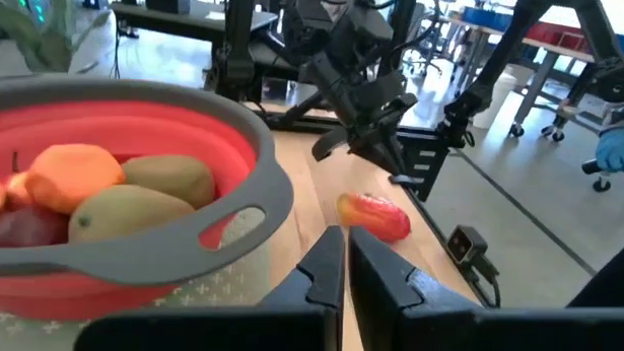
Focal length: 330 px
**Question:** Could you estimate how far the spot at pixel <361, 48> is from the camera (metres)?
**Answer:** Close to 0.432 metres.

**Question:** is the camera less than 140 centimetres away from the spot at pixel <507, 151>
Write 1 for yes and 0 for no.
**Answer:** 0

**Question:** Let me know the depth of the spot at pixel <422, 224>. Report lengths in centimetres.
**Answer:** Maybe 56.4 centimetres.

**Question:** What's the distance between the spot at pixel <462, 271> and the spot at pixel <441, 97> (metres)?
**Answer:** Approximately 4.237 metres.

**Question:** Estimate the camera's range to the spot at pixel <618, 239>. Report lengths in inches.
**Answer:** It's about 88.2 inches away.

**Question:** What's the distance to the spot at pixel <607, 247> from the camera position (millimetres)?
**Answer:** Approximately 2147 millimetres.

